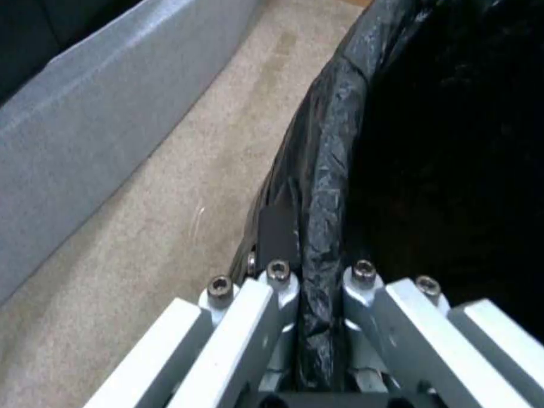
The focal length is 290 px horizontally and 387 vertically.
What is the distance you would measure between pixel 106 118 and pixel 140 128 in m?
0.07

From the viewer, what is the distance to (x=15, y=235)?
0.38m

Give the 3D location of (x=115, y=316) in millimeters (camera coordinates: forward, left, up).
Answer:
(412, 221, -120)

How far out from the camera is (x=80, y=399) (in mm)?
365

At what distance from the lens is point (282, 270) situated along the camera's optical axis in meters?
0.09

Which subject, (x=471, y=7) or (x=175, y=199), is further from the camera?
(x=175, y=199)

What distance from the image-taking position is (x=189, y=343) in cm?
7.6

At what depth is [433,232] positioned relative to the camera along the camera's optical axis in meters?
0.23

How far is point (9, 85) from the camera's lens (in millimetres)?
332

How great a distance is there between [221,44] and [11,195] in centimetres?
42.4

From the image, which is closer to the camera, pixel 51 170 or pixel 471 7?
pixel 471 7

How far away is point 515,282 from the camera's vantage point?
20.7cm

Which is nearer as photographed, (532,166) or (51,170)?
(532,166)

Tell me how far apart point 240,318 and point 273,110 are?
580 mm

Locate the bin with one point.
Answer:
(341, 135)

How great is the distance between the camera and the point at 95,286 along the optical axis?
0.43 m

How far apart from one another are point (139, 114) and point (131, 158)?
6.1 centimetres

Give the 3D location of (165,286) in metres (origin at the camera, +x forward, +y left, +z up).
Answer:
(0.438, 0.158, -0.093)
